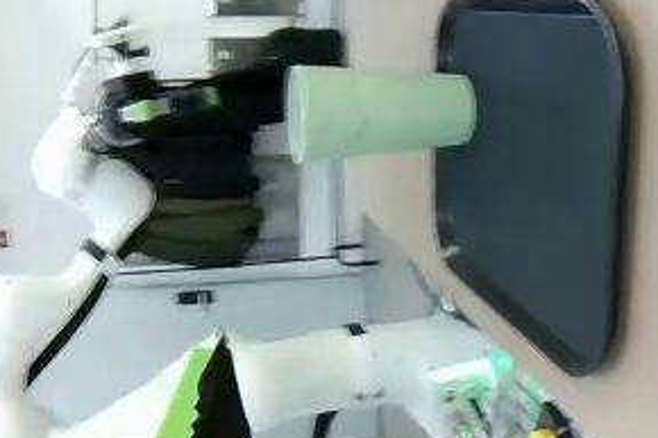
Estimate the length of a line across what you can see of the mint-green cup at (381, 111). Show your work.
True span: about 7.0 cm
Endpoints: (381, 73), (381, 153)
Span in the image = 153 - 73 = 80 px
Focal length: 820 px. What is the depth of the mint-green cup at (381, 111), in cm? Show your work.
Distance from the camera = focal length * true span / span in the image = 820 * 7.0 / 80 = 71.8 cm
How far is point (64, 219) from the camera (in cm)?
407.1
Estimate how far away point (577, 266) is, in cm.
57.2
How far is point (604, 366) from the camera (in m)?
0.542
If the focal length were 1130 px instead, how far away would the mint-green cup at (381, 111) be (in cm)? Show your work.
Distance from the camera = focal length * true span / span in the image = 1130 * 7.0 / 80 = 98.9 cm
